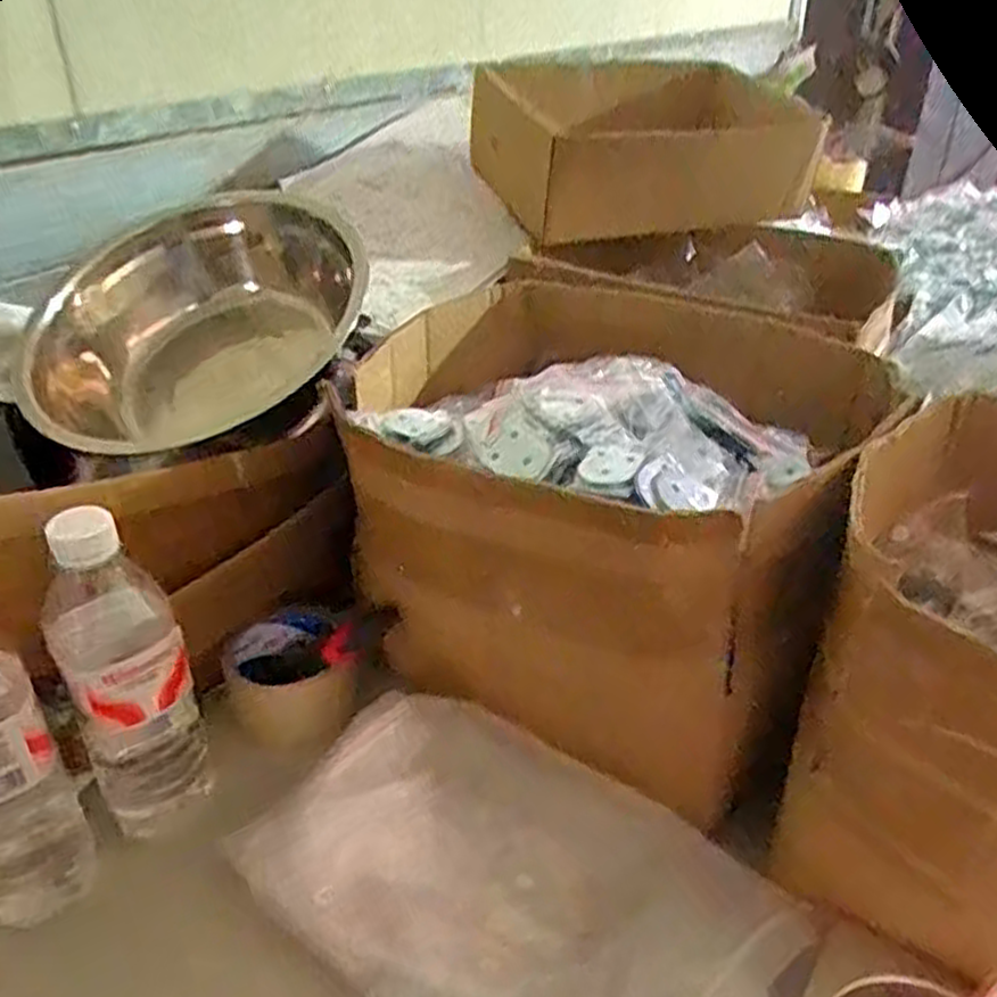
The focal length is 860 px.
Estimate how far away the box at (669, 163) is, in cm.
83.1
